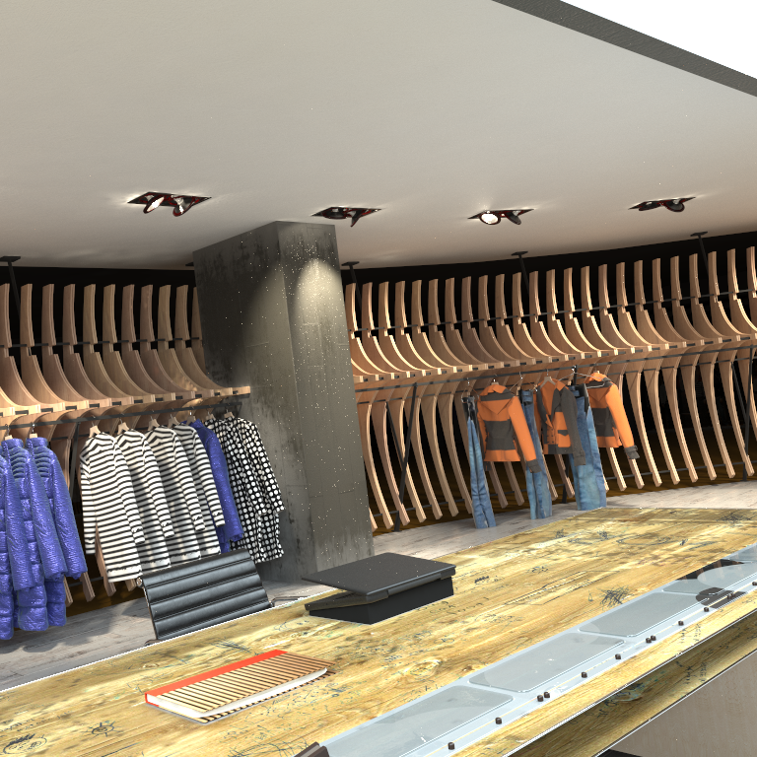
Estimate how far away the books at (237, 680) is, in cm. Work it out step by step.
Edges: (166, 709), (320, 659)
Actual span ≈ 34.4 cm
Span in pixels = √((320 − 166)² + (709 − 659)²) = 162 px
Focal length ≈ 870 px
Distance = focal length × actual span / span in pixels = 870 × 34.4 / 162 = 184.7 cm
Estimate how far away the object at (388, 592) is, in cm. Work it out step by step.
Edges: (306, 608), (455, 565)
Actual span ≈ 43.7 cm
Span in pixels = √((455 − 306)² + (608 − 565)²) = 155 px
Distance = focal length × actual span / span in pixels = 870 × 43.7 / 155 = 245.3 cm
